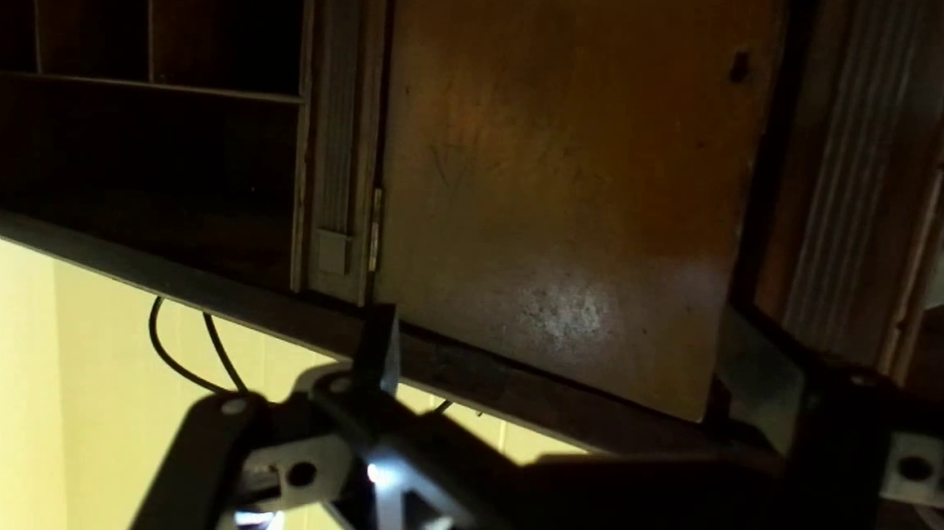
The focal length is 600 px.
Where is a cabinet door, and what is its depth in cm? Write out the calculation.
Pixel: (577, 154)
Endpoints: (387, 129), (747, 182)
Size in pixels = √((747 - 387)² + (182 - 129)²) = 364 px
True size ≈ 14.2 cm
Depth = focal length × true size / size in pixels = 600 × 14.2 / 364 = 23.4 cm
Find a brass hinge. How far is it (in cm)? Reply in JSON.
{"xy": [374, 229], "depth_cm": 26.9}
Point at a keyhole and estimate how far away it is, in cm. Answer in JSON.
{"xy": [740, 65], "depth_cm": 18.2}
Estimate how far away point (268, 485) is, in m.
0.11
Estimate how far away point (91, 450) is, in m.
0.96
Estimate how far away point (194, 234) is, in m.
0.40
